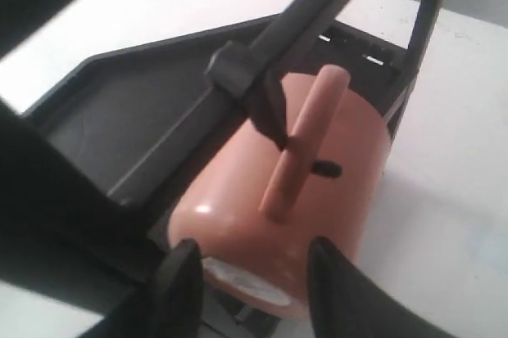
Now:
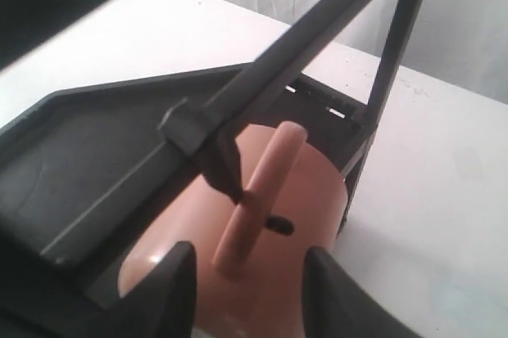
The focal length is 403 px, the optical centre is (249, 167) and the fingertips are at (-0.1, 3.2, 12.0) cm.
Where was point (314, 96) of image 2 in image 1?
[350, 43]
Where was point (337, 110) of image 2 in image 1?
[374, 58]
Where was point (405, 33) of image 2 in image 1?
out of view
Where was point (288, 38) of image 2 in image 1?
out of view
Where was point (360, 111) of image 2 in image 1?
[399, 57]
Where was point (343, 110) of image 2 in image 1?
[381, 56]
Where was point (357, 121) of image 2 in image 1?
[397, 67]
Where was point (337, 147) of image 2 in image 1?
[378, 94]
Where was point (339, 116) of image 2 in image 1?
[377, 63]
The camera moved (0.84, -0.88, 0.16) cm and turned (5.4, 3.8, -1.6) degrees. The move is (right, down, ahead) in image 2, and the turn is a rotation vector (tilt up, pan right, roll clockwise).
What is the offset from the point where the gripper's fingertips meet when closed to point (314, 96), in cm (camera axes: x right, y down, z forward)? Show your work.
Match in image 1: (350, 43)
Lens distortion: small
Corrected for the turn = (350, 43) rotated by (-5.4, -3.8, 1.6) degrees = (323, 87)
Shift in x = 323 - 314 = 9 px, too small to triangulate
Estimated depth: about 32.2 cm
Right of the camera = (x - centre x) * depth / focal length = (314 - 249) * 32.2 / 403 = 5.2 cm
Down from the camera = (y - centre y) * depth / focal length = (96 - 167) * 32.2 / 403 = -5.7 cm
From the fingertips = (right, down, depth) - fingertips = (5.2, -5.7, 32.2) - (-0.1, 3.2, 12.0) = (5.3, -8.9, 20.2) cm
Would closing now pinch that exact spot? no
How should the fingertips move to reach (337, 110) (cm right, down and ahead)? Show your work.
Match in image 1: (374, 58)
Lens distortion: small
Corrected for the turn = (374, 58) rotated by (-5.4, -3.8, 1.6) degrees = (345, 102)
Shift in x = 345 - 337 = 8 px, too small to triangulate
Estimated depth: about 31.4 cm
Right of the camera = (x - centre x) * depth / focal length = (337 - 249) * 31.4 / 403 = 6.9 cm
Down from the camera = (y - centre y) * depth / focal length = (110 - 167) * 31.4 / 403 = -4.4 cm
From the fingertips = (right, down, depth) - fingertips = (6.9, -4.4, 31.4) - (-0.1, 3.2, 12.0) = (7.0, -7.6, 19.4) cm
Would closing now pinch that exact spot? no
